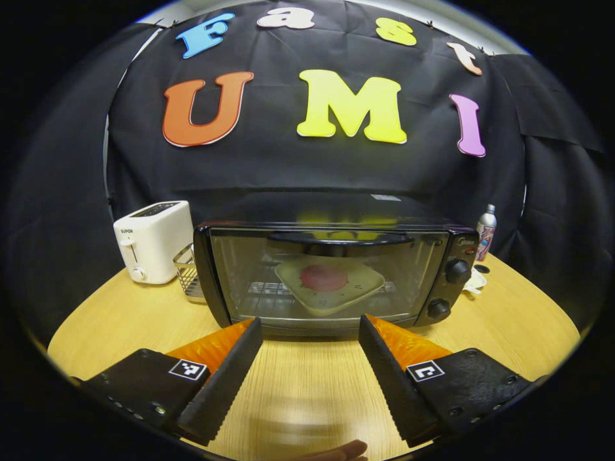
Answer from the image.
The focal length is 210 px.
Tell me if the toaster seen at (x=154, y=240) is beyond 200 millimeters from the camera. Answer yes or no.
Yes

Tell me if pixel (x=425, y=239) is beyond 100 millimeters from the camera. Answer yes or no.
Yes

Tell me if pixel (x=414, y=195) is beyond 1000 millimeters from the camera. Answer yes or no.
No

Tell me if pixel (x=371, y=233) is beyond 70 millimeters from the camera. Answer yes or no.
Yes

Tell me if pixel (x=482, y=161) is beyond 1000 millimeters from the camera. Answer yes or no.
No

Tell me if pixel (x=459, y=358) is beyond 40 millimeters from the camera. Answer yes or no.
Yes

